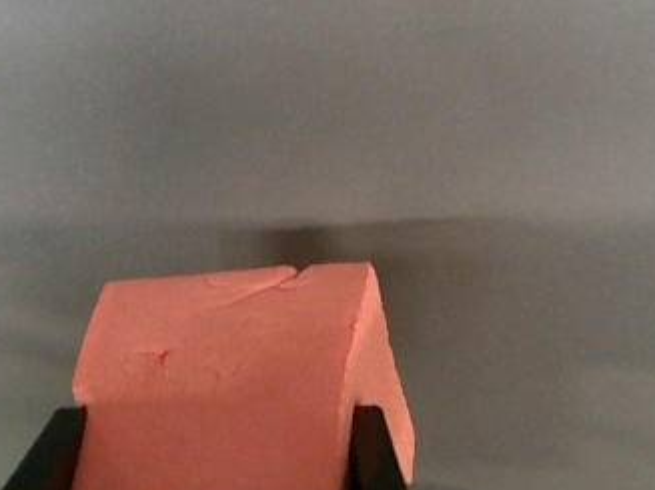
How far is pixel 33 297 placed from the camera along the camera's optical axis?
0.733 ft

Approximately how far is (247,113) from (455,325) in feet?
0.256

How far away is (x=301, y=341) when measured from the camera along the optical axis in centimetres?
14.8

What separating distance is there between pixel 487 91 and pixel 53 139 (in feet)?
0.363

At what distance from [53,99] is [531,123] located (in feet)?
0.388

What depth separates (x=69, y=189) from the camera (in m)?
0.204

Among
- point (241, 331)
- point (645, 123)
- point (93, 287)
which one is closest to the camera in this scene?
point (241, 331)

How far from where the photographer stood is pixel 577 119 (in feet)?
0.577

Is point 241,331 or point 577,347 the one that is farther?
point 577,347

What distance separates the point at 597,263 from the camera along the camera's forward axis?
0.631 feet

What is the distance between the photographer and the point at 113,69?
186mm

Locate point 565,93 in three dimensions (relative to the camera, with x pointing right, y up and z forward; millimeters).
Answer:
(53, 34, 174)

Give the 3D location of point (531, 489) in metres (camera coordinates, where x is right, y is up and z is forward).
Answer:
(0.057, -0.068, 0.230)

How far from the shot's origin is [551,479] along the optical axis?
0.226 m

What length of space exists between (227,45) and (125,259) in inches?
2.70

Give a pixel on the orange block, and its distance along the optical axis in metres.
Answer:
[235,387], 0.143 metres

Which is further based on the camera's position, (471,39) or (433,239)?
(433,239)

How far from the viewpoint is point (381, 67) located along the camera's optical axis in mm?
180
